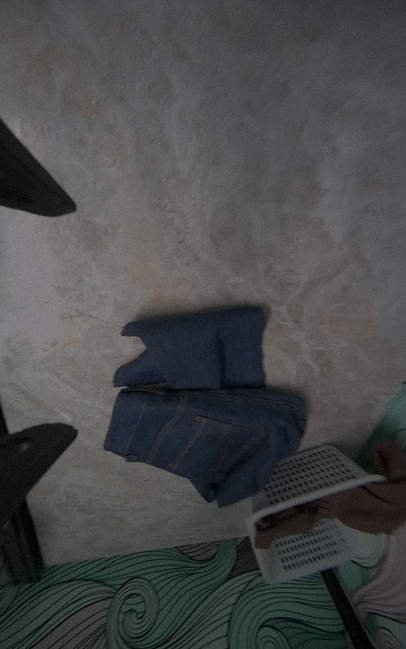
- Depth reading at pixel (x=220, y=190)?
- About 27.7 cm
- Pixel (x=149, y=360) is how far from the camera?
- About 33.7 cm
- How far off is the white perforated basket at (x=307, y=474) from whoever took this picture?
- About 46.0 cm
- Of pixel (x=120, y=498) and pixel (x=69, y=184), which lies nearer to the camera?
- Pixel (x=69, y=184)
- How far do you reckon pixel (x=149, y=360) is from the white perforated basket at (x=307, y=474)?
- About 39.3 cm
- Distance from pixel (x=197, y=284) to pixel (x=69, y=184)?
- About 18.0 cm
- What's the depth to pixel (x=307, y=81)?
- About 24.8 cm
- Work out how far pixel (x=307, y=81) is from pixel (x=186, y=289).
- About 26.2 cm
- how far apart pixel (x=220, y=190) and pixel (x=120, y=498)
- About 60.4 cm
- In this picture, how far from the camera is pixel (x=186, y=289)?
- About 32.2 cm
